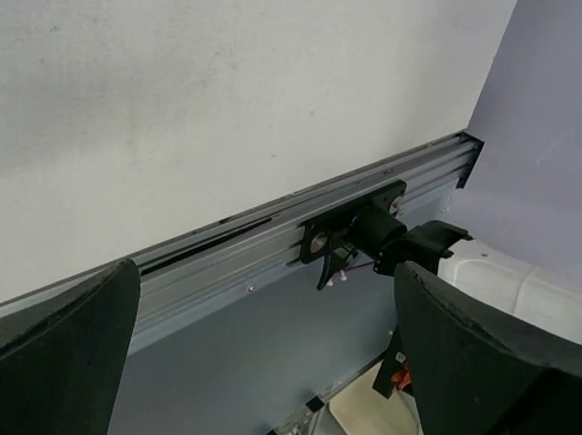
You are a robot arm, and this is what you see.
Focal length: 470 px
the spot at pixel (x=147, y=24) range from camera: 30.6 centimetres.
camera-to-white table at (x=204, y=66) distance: 35.4 centimetres.
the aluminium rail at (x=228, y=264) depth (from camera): 51.1 centimetres.
